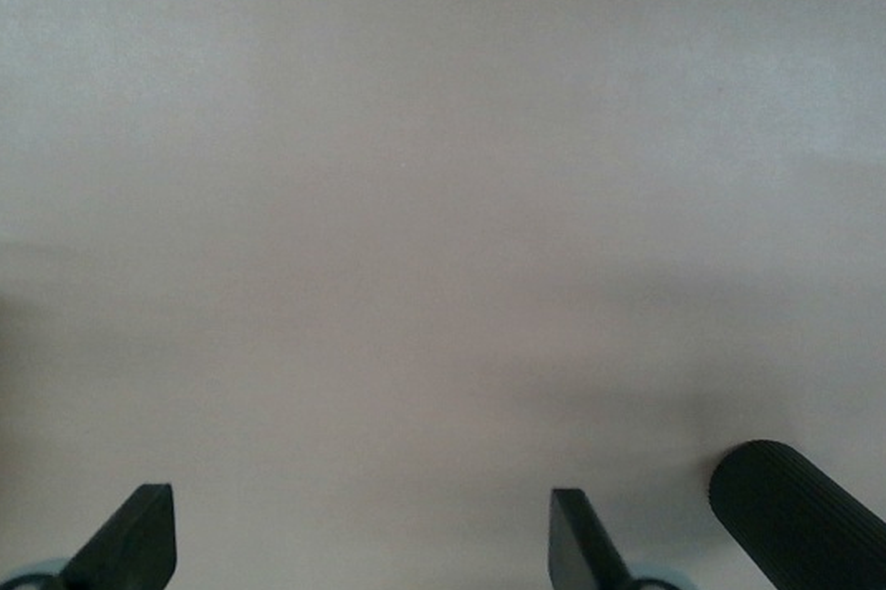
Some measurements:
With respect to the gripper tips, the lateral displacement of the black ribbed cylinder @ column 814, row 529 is 0.31 meters right.
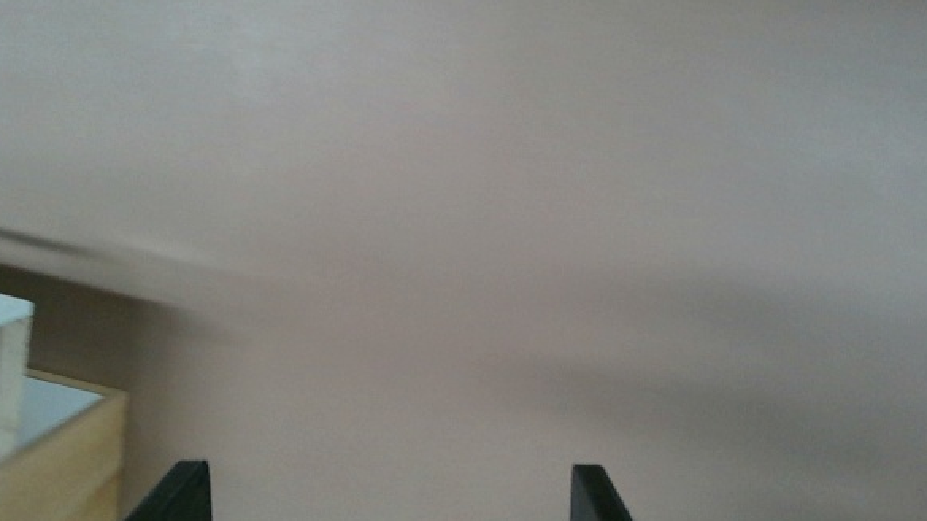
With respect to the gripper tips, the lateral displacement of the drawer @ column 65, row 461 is 0.27 meters left.
